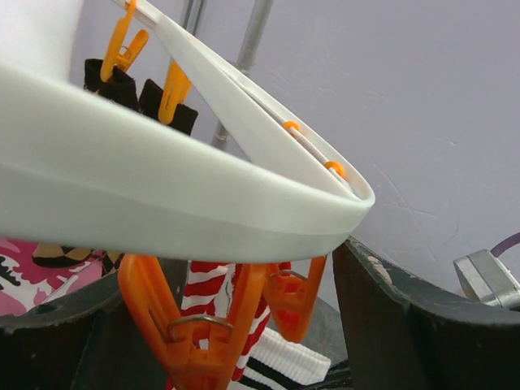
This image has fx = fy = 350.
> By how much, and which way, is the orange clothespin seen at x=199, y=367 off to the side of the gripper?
left by 1.5 centimeters
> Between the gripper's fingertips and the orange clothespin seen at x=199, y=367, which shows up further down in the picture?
the orange clothespin seen at x=199, y=367
